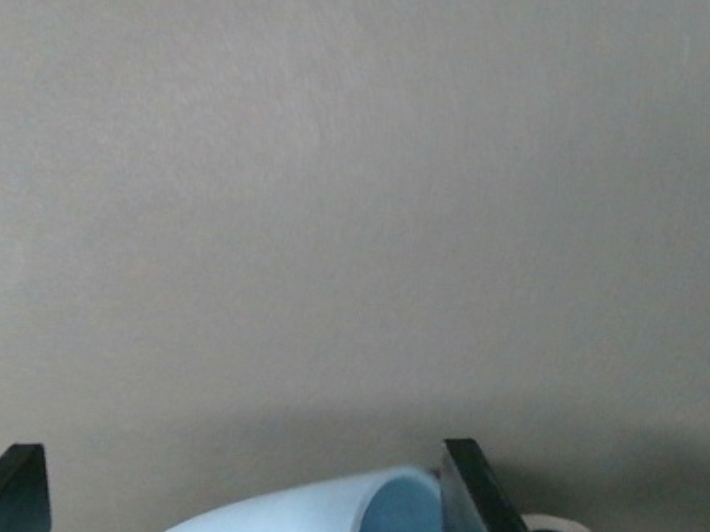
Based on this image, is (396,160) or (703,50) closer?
(703,50)

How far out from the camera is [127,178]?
27.8 centimetres

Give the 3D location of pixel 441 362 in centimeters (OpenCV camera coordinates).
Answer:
(2.8, 3.1, 22.9)

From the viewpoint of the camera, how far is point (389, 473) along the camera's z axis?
200 millimetres

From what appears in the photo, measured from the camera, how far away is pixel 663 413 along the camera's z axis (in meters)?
0.20

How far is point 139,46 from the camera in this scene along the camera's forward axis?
0.27 metres

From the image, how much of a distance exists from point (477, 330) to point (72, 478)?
20.4 centimetres

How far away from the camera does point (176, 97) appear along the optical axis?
0.26 m

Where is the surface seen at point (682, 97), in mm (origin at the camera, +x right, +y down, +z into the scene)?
(90, -47, 193)

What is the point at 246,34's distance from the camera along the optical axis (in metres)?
0.25

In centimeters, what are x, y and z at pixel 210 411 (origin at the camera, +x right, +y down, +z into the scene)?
(-5.8, 5.8, 27.2)

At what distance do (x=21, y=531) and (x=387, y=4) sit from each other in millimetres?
185

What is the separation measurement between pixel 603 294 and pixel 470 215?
45mm

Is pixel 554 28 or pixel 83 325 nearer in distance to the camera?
pixel 554 28

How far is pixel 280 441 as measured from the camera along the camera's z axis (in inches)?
10.19

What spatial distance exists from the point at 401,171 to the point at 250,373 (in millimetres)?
97

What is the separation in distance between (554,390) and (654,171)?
0.07m

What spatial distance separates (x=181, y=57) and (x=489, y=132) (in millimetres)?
126

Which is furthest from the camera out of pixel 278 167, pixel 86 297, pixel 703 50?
pixel 86 297

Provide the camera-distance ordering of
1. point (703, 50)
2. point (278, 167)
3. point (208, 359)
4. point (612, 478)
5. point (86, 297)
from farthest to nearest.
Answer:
point (86, 297)
point (208, 359)
point (278, 167)
point (612, 478)
point (703, 50)

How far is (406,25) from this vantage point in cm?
22.2

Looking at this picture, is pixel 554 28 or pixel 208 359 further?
pixel 208 359

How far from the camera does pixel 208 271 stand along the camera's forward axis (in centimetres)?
26.5
